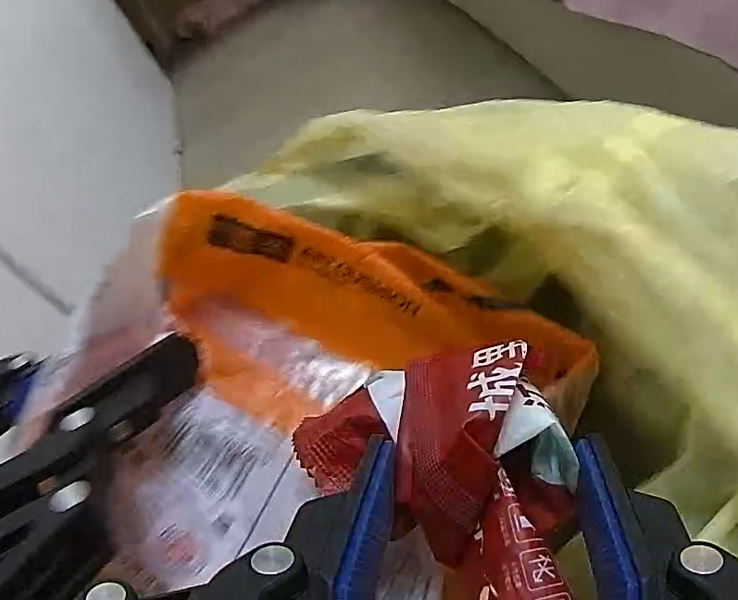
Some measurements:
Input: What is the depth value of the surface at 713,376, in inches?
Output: The camera is 3.8 inches from the surface at 713,376.
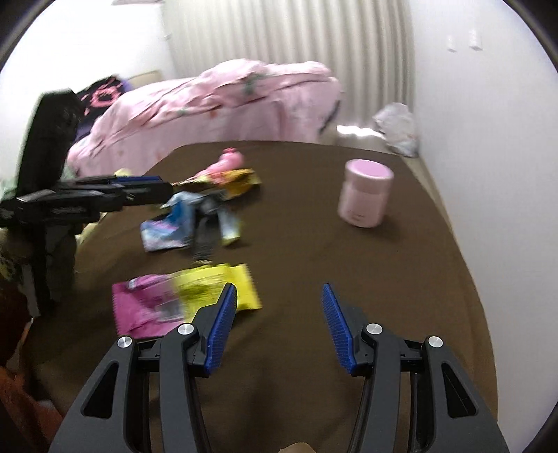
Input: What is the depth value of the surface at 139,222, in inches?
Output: The camera is 10.2 inches from the surface at 139,222.
